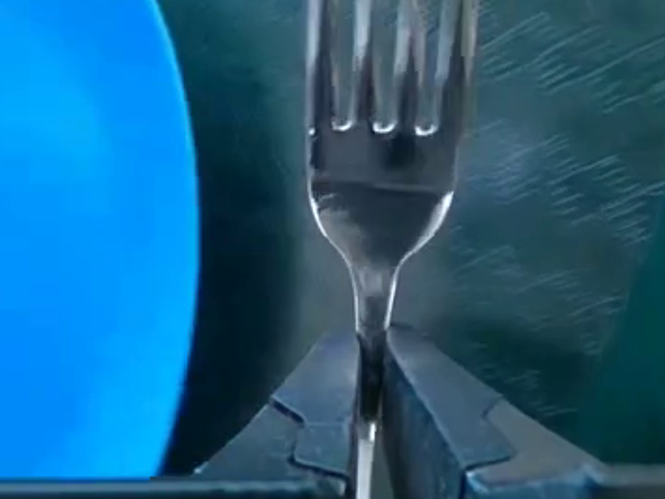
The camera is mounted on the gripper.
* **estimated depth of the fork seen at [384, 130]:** 10 cm.
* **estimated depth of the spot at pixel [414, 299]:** 13 cm.
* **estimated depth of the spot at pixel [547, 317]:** 12 cm.
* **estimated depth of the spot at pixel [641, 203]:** 11 cm.
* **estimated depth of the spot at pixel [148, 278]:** 15 cm.
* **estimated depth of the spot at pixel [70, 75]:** 17 cm.
